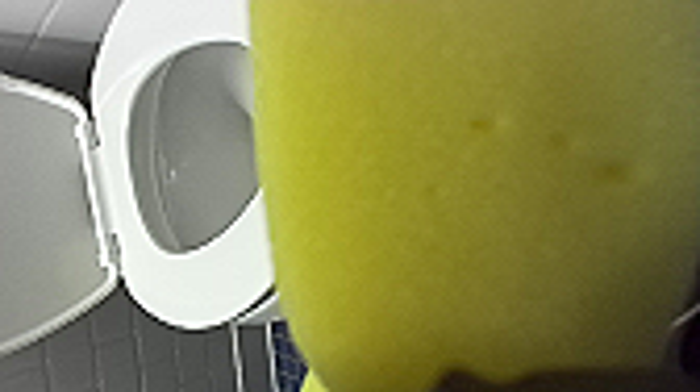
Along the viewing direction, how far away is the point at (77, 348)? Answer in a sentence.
From where the picture was taken, the point at (77, 348) is about 0.727 m away.

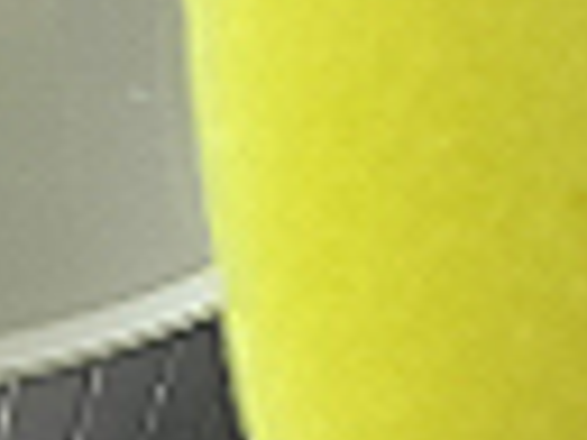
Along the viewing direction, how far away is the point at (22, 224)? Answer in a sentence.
From where the picture was taken, the point at (22, 224) is about 0.347 m away.

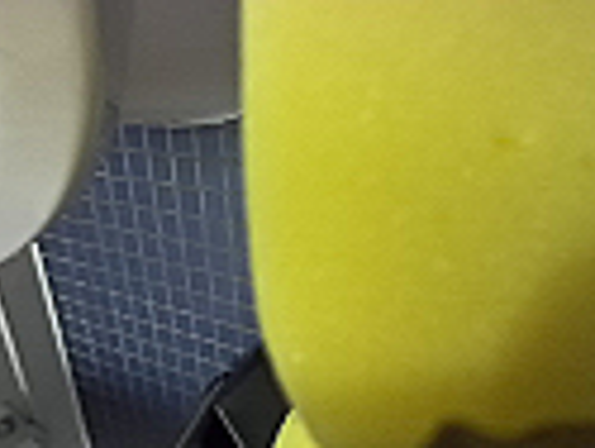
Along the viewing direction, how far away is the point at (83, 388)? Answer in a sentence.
From where the picture was taken, the point at (83, 388) is about 1.112 m away.

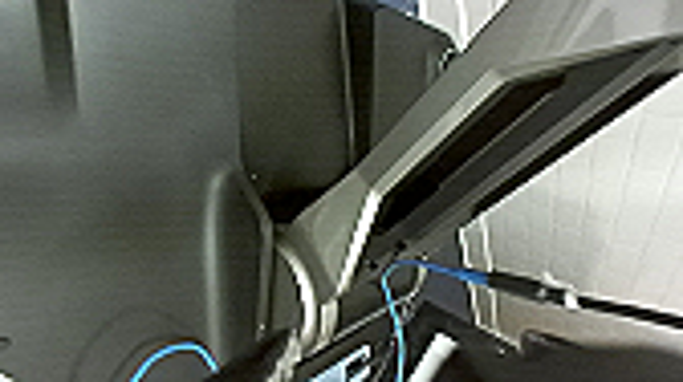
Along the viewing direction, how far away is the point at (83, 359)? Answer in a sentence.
From where the picture was taken, the point at (83, 359) is about 0.266 m away.

